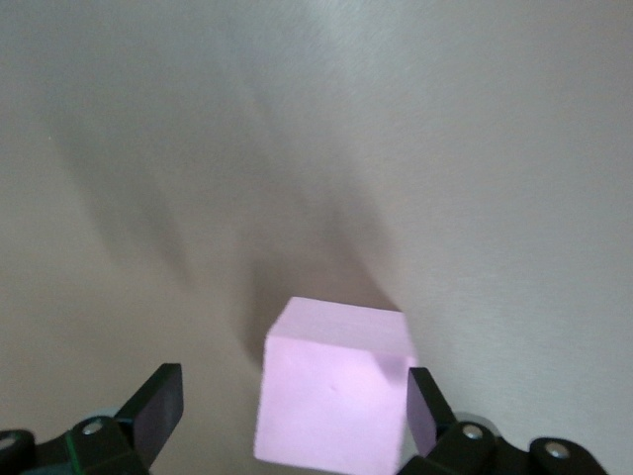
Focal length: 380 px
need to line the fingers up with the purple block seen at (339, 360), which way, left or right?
Right.
